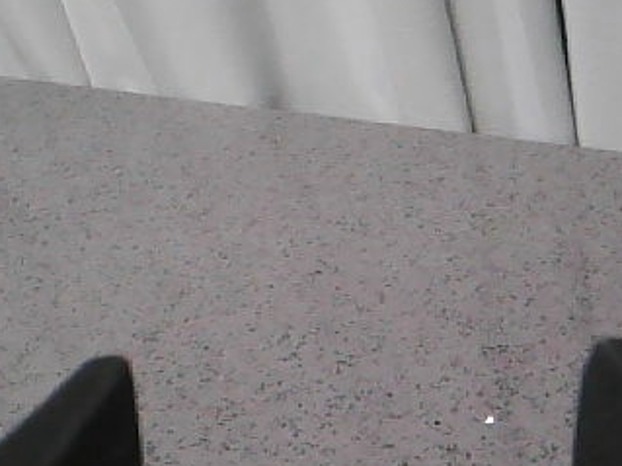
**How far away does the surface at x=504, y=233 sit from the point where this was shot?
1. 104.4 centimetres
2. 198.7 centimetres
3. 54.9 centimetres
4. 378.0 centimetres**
3

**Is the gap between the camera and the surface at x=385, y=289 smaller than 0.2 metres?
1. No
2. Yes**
1

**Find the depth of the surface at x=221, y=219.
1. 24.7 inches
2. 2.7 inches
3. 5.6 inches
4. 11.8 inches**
1

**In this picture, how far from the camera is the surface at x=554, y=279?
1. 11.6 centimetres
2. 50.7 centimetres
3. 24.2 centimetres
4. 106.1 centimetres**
2

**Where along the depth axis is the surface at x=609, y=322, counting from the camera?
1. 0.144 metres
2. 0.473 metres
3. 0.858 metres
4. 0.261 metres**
2

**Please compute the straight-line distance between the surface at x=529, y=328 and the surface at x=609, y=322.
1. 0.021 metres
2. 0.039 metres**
2

